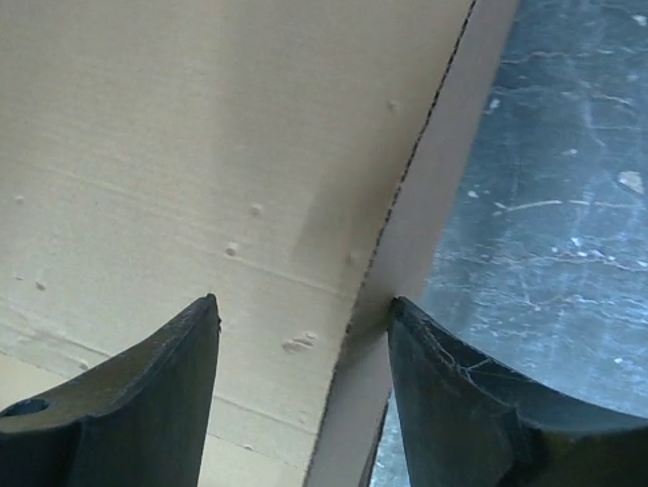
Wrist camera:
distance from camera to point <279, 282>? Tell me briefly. Estimated at 7.1 inches.
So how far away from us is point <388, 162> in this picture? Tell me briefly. I'd say 6.6 inches.
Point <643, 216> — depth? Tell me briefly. The camera is 7.1 inches from point <643, 216>.
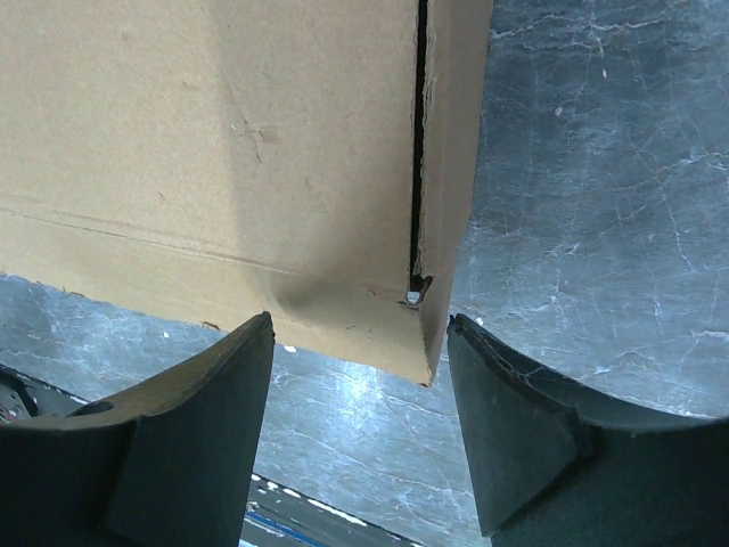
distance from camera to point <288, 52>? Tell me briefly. Estimated at 4.0 inches.
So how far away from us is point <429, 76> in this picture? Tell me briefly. I'd say 3.7 inches.
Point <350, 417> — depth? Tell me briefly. The camera is 10.5 inches from point <350, 417>.
